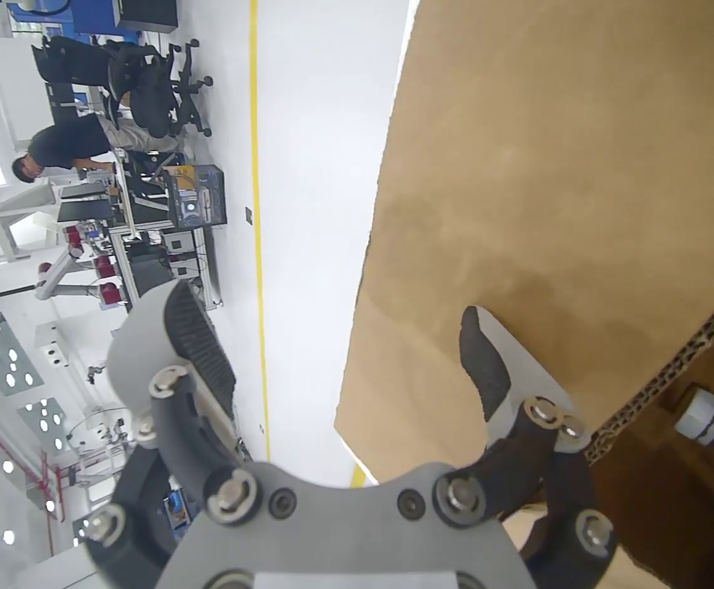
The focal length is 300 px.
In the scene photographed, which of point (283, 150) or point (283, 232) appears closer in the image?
point (283, 150)

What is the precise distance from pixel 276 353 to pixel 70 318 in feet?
13.27

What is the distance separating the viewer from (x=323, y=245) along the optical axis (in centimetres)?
158.9

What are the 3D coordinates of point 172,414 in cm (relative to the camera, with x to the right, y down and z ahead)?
(-4.5, 2.9, 7.2)

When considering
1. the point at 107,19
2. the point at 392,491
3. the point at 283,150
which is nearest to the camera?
the point at 392,491

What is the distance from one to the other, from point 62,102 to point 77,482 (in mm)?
5641

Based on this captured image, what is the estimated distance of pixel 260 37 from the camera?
59.75 inches

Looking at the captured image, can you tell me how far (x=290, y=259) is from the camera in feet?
6.28

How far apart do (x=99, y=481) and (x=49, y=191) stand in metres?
4.57

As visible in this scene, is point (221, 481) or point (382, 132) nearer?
point (221, 481)

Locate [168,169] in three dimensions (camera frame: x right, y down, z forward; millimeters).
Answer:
(-1450, -957, 2222)

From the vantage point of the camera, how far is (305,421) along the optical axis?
8.115 ft

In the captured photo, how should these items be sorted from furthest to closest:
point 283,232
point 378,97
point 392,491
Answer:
point 283,232, point 378,97, point 392,491

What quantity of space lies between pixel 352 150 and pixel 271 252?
1072 mm

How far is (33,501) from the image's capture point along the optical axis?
418.1cm

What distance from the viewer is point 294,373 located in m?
2.37

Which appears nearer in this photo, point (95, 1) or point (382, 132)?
point (382, 132)

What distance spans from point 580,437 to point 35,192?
16.713ft

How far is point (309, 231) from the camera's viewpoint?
165.5 cm

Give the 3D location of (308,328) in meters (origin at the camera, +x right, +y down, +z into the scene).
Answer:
(-0.315, 0.223, 1.977)

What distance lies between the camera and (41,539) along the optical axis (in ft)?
13.20

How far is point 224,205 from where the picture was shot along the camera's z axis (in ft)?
8.28

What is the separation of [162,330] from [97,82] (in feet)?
10.04
